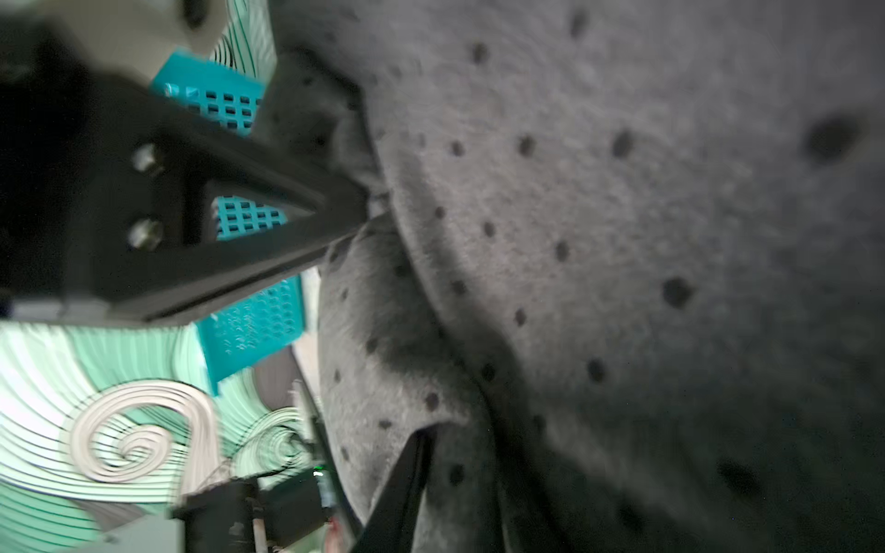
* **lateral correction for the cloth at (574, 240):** right
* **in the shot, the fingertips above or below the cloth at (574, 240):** below
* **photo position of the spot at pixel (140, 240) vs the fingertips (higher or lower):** higher
